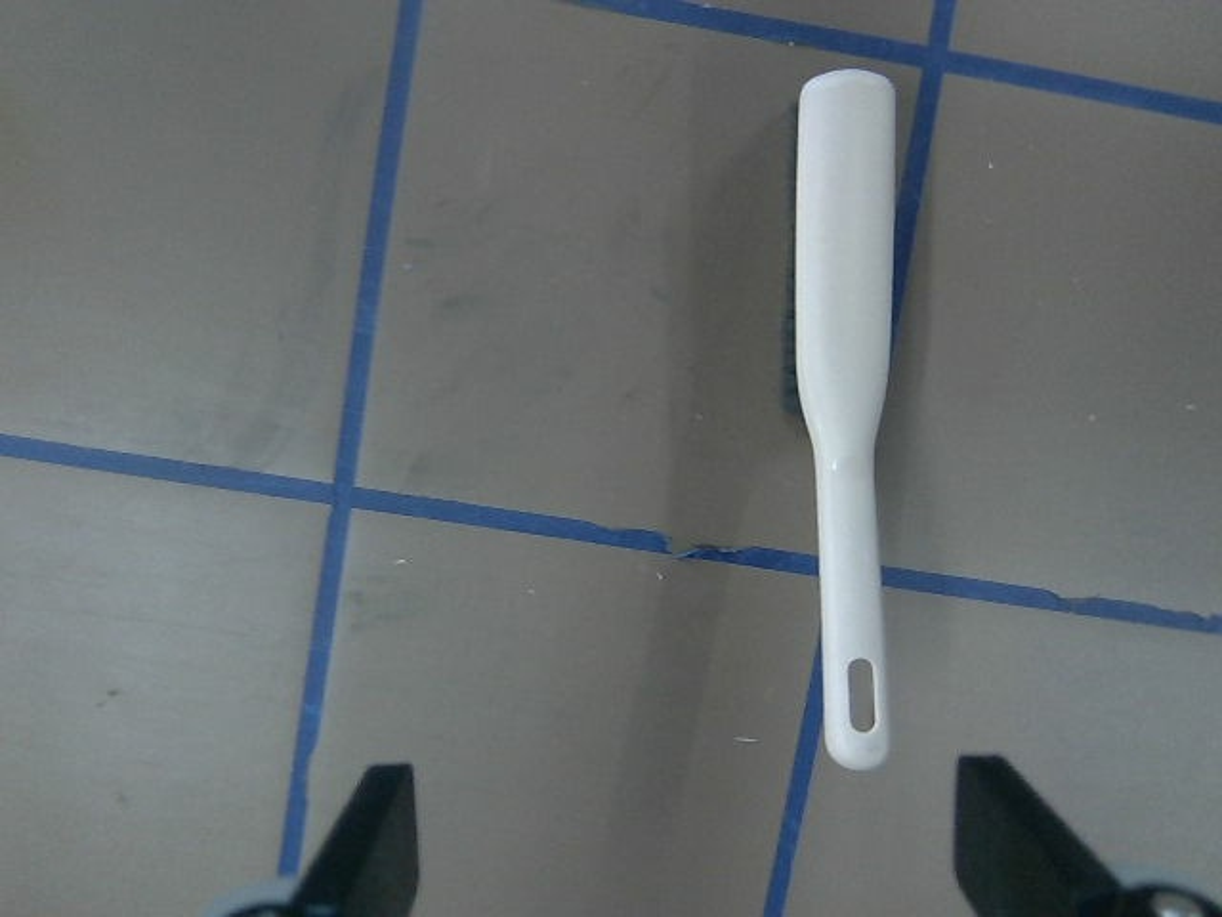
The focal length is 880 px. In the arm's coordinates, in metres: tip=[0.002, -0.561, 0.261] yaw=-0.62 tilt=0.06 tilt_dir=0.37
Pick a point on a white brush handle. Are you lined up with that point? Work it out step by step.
White brush handle: at (846, 113)
Going straight down, the gripper lands at: (624, 558)
Offset right in the image ≈ 0.088 m
Offset up in the image ≈ 0.185 m
Image right, in the arm's axes = (cos(yaw), sin(yaw)) = (cos(-0.62), sin(-0.62)) = (0.814, -0.581)
Image up, in the arm's axes = (-sin(yaw), cos(yaw)) = (0.581, 0.814)
Move = offset right · image right + offset up · image up = 0.088 · (0.814, -0.581) + 0.185 · (0.581, 0.814) = (0.179, 0.099) m
Target = tip + move = (0.002, -0.561) + (0.179, 0.099) = (0.181, -0.462) m
Length of the move = √(0.179² + 0.099²) = 0.205 m
Lined up (within 0.02 m)? 0.205 ≥ 0.02, so no
